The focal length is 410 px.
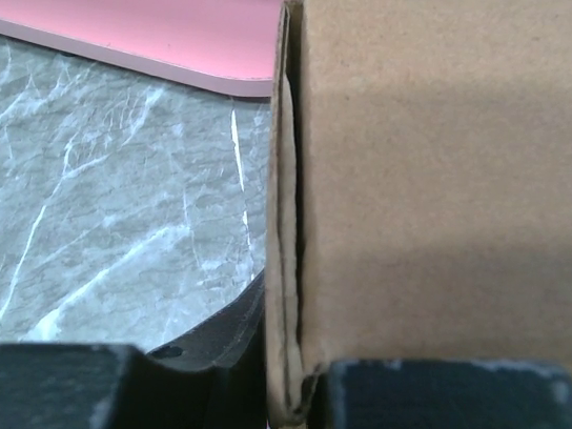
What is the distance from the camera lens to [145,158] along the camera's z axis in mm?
270

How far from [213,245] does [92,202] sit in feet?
0.27

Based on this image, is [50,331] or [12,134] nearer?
[50,331]

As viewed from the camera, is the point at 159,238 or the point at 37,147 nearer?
the point at 159,238

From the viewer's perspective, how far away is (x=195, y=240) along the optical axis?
0.24 meters

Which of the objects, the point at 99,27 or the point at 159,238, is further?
the point at 99,27

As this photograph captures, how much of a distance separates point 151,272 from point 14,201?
0.10 m

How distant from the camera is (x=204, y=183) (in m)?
0.26

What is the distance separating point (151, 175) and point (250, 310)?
0.19 m

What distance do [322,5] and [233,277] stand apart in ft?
0.54

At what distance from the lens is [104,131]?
0.918 feet

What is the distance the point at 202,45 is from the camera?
0.899 feet

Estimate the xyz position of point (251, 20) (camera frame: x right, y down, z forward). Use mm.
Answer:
(-23, -131, 284)

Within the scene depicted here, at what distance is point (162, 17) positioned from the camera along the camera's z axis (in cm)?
28.5

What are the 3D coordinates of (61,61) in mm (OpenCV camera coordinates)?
(-163, -111, 307)

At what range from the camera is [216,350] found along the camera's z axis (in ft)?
0.25

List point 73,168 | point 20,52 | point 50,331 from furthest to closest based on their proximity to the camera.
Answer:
point 20,52 → point 73,168 → point 50,331

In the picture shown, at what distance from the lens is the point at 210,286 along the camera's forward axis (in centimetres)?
23.3

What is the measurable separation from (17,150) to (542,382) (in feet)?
1.03

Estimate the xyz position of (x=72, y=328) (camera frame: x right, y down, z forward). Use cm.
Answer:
(-11.5, 6.2, 22.3)

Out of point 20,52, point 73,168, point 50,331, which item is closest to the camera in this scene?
point 50,331

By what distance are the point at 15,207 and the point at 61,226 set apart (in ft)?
0.11

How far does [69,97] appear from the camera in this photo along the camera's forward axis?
293 millimetres
